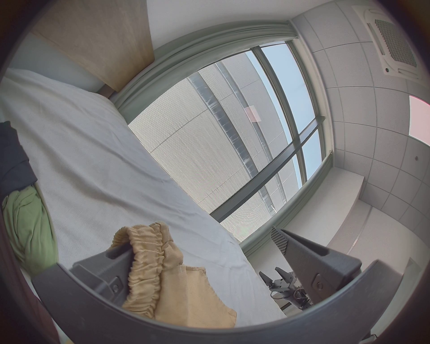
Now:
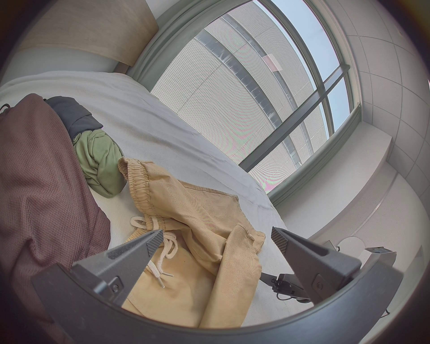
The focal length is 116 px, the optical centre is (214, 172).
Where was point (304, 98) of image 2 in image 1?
[280, 150]
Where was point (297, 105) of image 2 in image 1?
[272, 156]
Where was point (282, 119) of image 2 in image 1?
[258, 169]
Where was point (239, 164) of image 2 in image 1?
[211, 214]
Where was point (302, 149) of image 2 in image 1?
[276, 198]
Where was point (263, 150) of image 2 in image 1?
[237, 200]
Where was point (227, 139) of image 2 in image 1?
[201, 187]
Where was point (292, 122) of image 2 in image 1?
[268, 173]
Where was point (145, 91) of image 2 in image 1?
[122, 122]
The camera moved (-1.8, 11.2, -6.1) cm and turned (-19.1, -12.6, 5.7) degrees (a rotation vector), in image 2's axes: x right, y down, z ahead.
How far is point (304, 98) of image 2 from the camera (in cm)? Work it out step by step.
In image 1: (280, 150)
Lens distortion: too large to triangulate
Estimated depth ≈ 115.4 cm
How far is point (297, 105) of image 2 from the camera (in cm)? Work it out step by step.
In image 1: (272, 156)
Lens distortion: too large to triangulate
Estimated depth ≈ 119.9 cm
